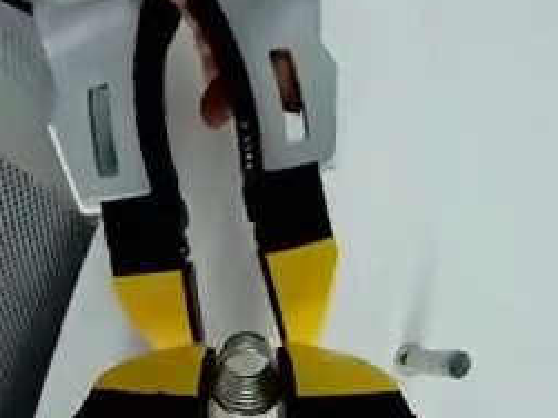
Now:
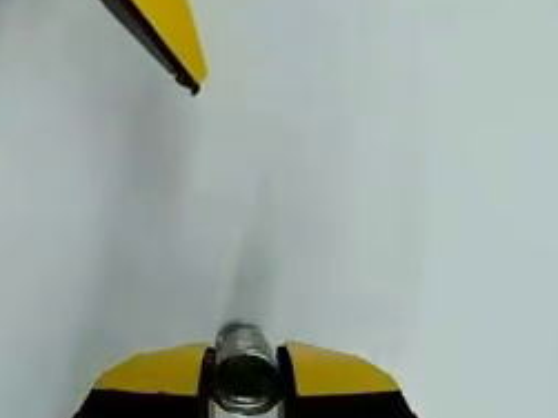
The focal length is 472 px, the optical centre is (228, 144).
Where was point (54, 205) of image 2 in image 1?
hidden
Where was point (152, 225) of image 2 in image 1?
[352, 291]
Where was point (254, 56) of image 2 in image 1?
[414, 168]
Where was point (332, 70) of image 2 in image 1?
[465, 178]
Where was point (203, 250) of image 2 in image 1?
[387, 307]
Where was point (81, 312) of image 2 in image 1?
hidden
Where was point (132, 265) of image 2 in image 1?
[339, 320]
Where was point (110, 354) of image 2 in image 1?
hidden
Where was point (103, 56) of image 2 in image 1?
hidden
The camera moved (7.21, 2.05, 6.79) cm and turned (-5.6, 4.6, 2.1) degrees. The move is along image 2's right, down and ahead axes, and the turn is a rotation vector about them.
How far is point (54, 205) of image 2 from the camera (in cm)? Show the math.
Same point in image 1: hidden, so can't triangulate
Depth by eye ≈ 16.3 cm
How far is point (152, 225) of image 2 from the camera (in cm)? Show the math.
Same point in image 1: (352, 291)
Lens distortion: too large to triangulate
Depth by eye ≈ 16.2 cm
